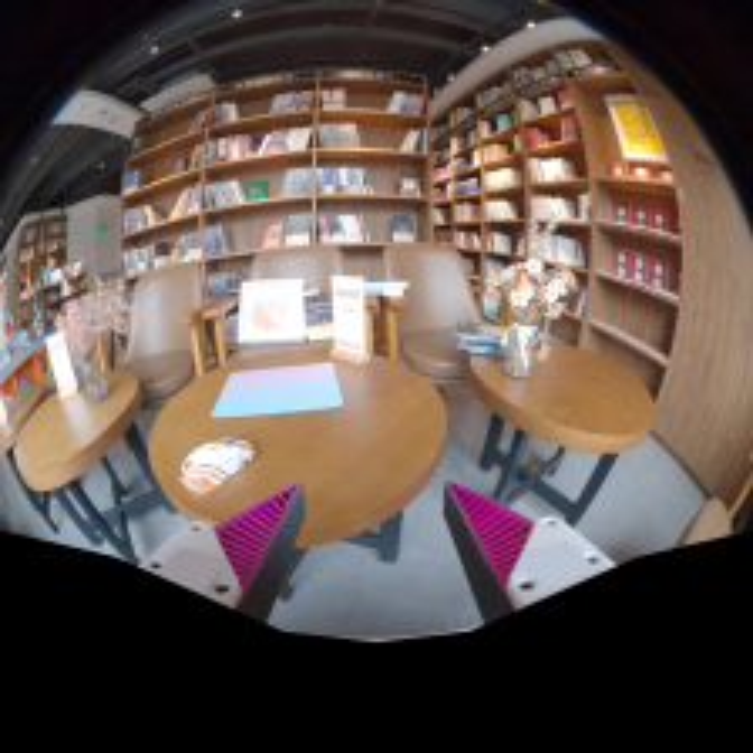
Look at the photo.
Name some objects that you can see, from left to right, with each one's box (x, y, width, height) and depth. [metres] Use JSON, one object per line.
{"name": "brown leather chair", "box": [121, 262, 81, 145], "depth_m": 1.119}
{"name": "brown leather chair", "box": [232, 245, 111, 115], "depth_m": 1.267}
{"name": "white framed picture", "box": [239, 279, 67, 64], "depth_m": 1.175}
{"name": "book", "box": [249, 182, 20, 20], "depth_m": 1.786}
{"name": "book", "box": [262, 222, 20, 27], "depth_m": 2.000}
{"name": "white table sign", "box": [333, 276, 37, 87], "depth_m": 0.684}
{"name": "brown leather chair", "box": [383, 245, 98, 142], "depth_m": 1.361}
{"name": "glass flower vase", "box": [501, 323, 40, 57], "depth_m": 0.637}

